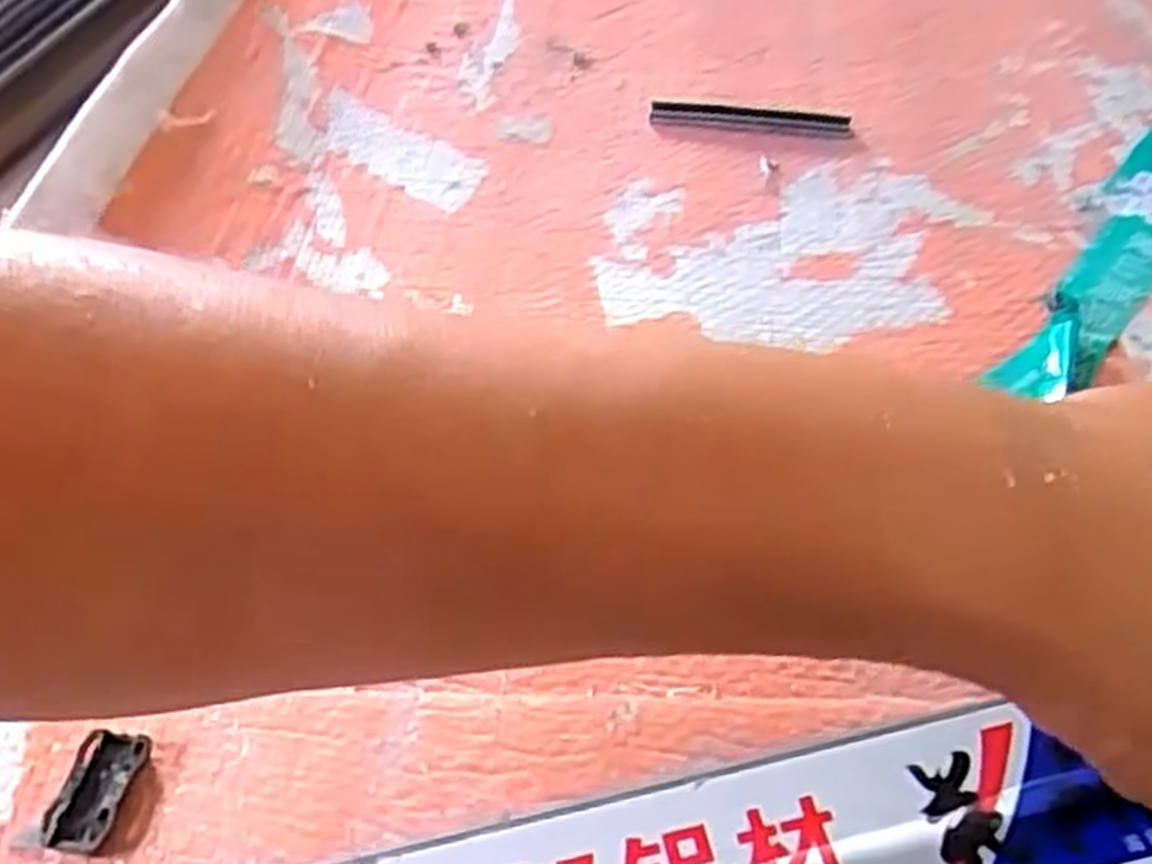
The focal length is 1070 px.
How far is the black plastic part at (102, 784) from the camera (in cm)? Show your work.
Endpoints: (124, 733), (62, 852)
True size: about 3.7 cm
Apparent size = sqrt((124 - 62)^2 + (852 - 733)^2) = 134 px
Distance = focal length * true size / apparent size = 1070 * 3.7 / 134 = 29.5 cm
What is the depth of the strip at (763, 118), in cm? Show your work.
Endpoints: (649, 110), (851, 126)
True size: about 9.1 cm
Apparent size = sqrt((851 - 649)^2 + (126 - 110)^2) = 203 px
Distance = focal length * true size / apparent size = 1070 * 9.1 / 203 = 48.0 cm
